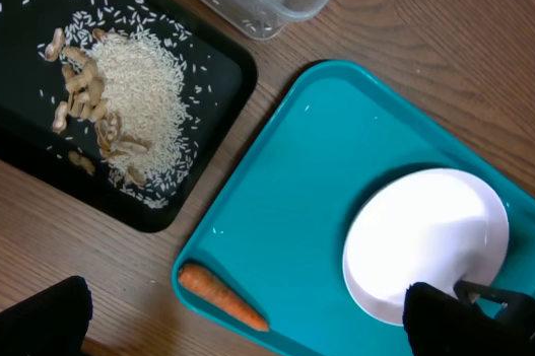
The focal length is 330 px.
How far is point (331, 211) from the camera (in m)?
0.353
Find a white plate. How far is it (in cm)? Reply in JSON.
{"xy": [428, 234], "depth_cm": 36.7}
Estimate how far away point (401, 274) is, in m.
0.377
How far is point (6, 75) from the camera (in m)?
0.294
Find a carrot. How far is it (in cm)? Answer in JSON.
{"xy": [197, 279], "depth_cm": 33.9}
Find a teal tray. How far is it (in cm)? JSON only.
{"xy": [345, 138], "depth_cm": 33.2}
